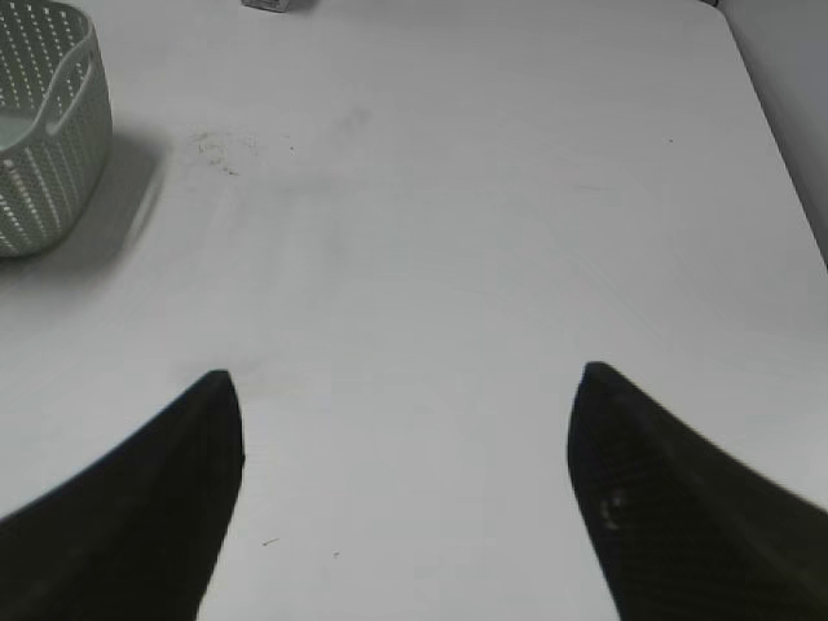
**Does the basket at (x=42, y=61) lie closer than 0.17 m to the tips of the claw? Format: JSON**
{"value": false}

